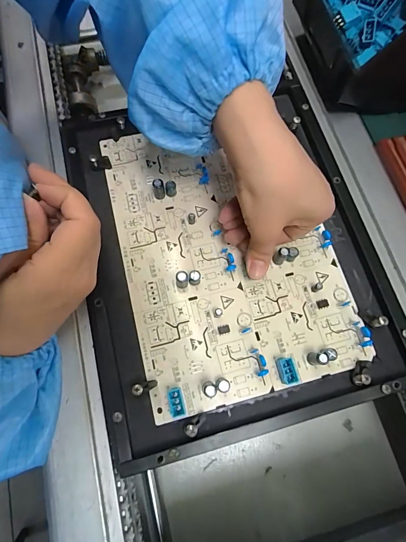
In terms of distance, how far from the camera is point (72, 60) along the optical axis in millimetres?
423

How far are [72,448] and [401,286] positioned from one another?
0.30 metres

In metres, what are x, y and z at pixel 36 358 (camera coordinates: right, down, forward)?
(-0.119, 0.062, 0.221)

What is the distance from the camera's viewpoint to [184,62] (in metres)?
0.17

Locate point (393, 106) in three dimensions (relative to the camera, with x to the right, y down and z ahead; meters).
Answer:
(0.198, -0.171, 0.322)

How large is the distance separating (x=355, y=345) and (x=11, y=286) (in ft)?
0.85

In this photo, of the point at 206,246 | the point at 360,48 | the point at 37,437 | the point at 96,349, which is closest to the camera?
the point at 37,437

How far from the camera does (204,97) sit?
18.4 centimetres

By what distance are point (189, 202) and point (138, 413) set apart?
0.19 metres

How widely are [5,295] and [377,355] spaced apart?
280 millimetres

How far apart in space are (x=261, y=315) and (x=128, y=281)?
0.12 metres

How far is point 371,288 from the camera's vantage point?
0.28m

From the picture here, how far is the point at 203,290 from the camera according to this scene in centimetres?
27.4

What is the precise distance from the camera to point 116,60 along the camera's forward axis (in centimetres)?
22.1

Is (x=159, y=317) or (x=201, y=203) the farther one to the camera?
(x=201, y=203)

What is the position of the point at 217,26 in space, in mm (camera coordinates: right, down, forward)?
(7, -125, 159)

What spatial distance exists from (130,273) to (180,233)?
0.192ft

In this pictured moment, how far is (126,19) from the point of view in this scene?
18.7 cm

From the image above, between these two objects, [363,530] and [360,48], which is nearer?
[363,530]

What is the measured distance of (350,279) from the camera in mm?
281

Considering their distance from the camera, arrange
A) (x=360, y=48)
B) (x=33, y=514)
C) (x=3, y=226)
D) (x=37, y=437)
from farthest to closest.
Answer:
(x=33, y=514)
(x=360, y=48)
(x=37, y=437)
(x=3, y=226)

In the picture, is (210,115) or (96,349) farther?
(96,349)

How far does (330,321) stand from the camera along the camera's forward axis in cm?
26.8
